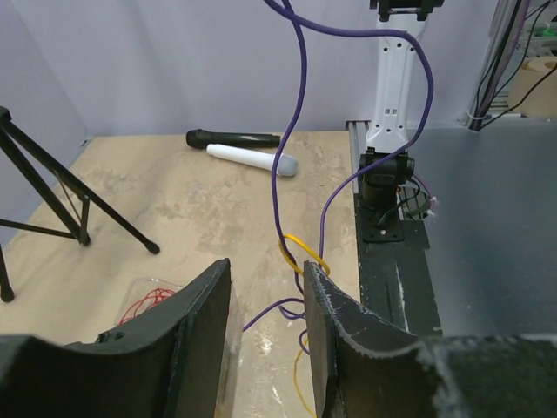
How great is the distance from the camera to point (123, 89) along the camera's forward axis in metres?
0.865

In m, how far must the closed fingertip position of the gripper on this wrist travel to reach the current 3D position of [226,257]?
0.482

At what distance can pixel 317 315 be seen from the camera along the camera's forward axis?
0.093 meters

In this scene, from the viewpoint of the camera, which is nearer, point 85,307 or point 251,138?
point 85,307

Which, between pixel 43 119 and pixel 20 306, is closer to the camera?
pixel 20 306

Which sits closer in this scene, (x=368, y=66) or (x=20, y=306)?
(x=20, y=306)

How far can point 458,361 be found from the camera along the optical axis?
1.27 inches

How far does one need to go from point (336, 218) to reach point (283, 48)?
0.401m

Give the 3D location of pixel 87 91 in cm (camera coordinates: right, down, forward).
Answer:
(-51.6, -31.7, 88.1)

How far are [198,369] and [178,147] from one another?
0.845 meters

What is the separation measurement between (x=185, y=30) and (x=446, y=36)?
0.558 m

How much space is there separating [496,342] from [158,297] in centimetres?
60.0

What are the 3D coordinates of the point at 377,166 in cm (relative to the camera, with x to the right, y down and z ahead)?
(15.3, -7.4, 55.7)

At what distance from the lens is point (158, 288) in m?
0.568

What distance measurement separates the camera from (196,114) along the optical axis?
0.893 m

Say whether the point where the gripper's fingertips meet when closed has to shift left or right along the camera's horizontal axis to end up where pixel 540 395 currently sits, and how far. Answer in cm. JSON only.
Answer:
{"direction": "right", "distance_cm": 3.1}

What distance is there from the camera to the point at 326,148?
81.6 centimetres

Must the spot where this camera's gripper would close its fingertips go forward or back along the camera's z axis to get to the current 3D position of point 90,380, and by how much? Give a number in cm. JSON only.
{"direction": "back", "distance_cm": 10.4}

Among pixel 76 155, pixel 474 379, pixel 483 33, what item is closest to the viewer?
pixel 474 379

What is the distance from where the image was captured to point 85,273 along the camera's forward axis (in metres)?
0.619

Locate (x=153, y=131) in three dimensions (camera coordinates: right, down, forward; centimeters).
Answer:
(-36.6, -22.4, 94.7)

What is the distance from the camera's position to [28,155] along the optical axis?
0.774 metres

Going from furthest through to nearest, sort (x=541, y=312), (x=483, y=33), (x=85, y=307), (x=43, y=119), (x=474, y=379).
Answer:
(x=43, y=119)
(x=483, y=33)
(x=85, y=307)
(x=541, y=312)
(x=474, y=379)

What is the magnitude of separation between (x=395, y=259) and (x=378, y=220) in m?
0.085

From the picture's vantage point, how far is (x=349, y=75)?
30.76 inches

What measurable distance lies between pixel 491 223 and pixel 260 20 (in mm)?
612

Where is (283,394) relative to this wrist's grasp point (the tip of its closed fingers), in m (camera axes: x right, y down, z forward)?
(0.007, 0.220, 0.304)
